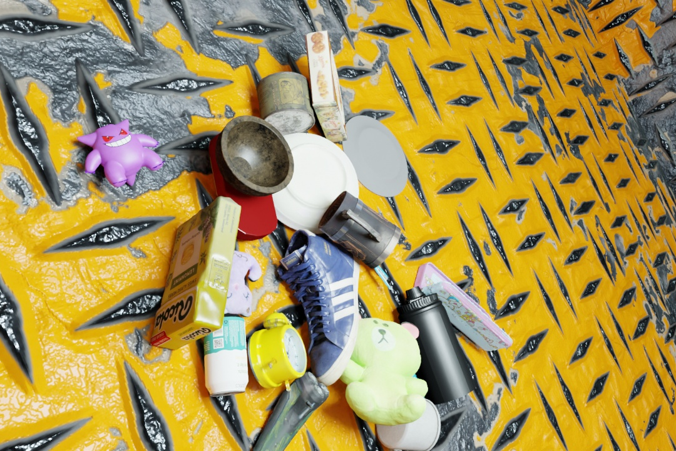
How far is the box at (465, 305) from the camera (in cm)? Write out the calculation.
Edge pixels: (419, 267), (500, 348)
True size across the view ~ 22.5 cm
Size in the image = sqrt((500 - 419)**2 + (348 - 267)**2) = 115 px
Focal length ~ 570 px
Distance = focal length * true size / size in the image = 570 * 22.5 / 115 = 111.5 cm
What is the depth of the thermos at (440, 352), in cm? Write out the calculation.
Edge pixels: (414, 287), (454, 400)
True size across the view ~ 21.3 cm
Size in the image = sqrt((454 - 414)**2 + (400 - 287)**2) = 120 px
Distance = focal length * true size / size in the image = 570 * 21.3 / 120 = 101.2 cm
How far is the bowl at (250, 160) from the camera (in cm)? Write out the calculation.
Edge pixels: (254, 116), (254, 195)
True size across the view ~ 11.6 cm
Size in the image = 195 - 116 = 79 px
Distance = focal length * true size / size in the image = 570 * 11.6 / 79 = 83.7 cm
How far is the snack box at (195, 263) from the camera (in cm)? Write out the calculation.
Edge pixels: (217, 196), (184, 345)
True size across the view ~ 19.5 cm
Size in the image = sqrt((217 - 184)**2 + (345 - 196)**2) = 153 px
Distance = focal length * true size / size in the image = 570 * 19.5 / 153 = 72.6 cm
